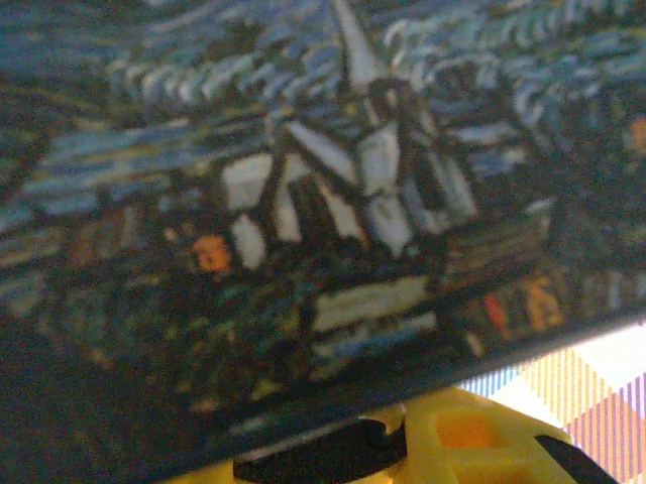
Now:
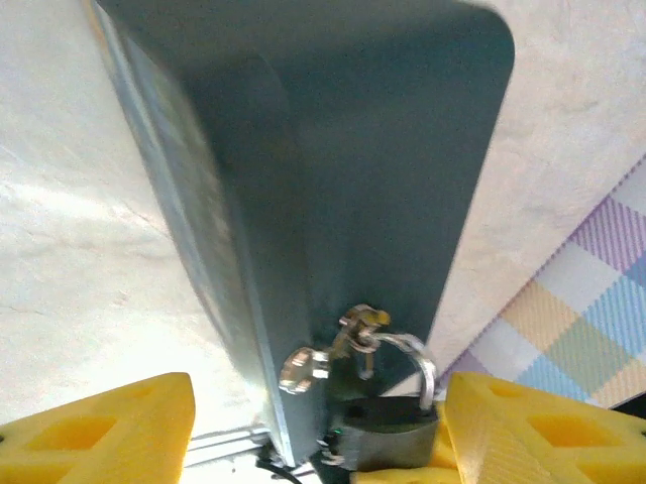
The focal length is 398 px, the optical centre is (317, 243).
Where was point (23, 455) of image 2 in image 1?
on the gripper
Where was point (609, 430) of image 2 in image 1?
on the gripper
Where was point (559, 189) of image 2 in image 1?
hidden
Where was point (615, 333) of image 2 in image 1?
hidden
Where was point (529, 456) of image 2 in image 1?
on the gripper
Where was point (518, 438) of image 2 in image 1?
on the gripper
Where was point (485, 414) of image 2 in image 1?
on the gripper
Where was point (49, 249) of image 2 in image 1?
out of view
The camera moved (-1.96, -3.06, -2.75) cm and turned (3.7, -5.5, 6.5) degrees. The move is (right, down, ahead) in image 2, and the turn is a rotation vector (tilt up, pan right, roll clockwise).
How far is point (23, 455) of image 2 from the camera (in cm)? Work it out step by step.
In image 1: it moves with the camera, so can't triangulate
Estimated depth ≈ 5.8 cm
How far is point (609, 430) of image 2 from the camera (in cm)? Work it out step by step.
In image 1: it moves with the camera, so can't triangulate
Estimated depth ≈ 6.4 cm
